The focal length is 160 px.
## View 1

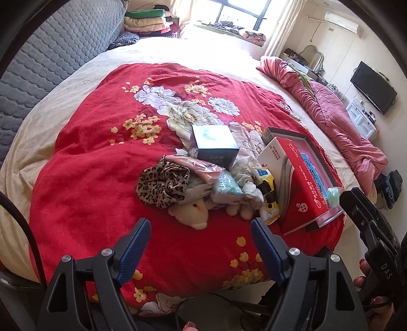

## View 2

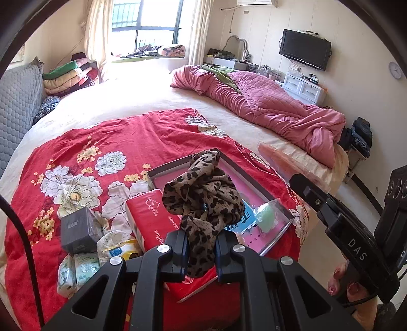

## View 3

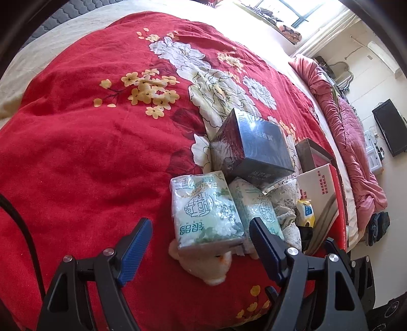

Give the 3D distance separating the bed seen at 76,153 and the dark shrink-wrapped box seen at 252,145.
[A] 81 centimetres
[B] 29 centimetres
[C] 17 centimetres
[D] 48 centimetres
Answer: [C]
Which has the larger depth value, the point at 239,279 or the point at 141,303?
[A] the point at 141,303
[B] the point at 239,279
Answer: [B]
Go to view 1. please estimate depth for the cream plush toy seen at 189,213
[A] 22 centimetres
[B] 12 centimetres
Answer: [A]
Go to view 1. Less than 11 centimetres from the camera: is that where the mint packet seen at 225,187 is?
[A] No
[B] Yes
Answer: [A]
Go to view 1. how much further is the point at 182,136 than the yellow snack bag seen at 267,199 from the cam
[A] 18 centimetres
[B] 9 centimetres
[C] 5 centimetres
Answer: [B]
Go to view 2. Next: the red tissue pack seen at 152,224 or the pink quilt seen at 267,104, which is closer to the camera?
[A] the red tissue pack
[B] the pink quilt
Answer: [A]
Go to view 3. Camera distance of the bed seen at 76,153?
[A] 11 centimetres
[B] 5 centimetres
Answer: [A]
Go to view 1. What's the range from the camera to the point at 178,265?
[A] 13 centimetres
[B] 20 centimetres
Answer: [B]
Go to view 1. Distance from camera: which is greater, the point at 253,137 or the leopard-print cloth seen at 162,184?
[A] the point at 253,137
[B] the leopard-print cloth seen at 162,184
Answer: [A]
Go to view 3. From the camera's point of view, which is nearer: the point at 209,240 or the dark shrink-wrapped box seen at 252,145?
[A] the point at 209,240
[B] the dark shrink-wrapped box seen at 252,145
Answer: [A]
